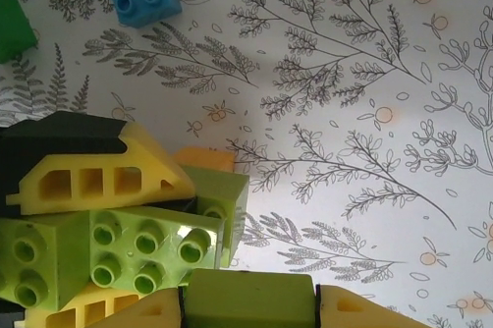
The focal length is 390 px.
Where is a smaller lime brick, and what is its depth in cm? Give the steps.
Position in the image: (31, 262)
Opposite edges: (27, 218), (33, 307)
Size in pixels = sqrt((33 - 27)^2 + (307 - 218)^2) = 89 px
Real size ≈ 3.0 cm
Depth = focal length * real size / size in pixels = 390 * 3.0 / 89 = 13.1 cm
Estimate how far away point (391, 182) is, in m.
0.221
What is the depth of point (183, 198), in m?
0.151
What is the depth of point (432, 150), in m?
0.214
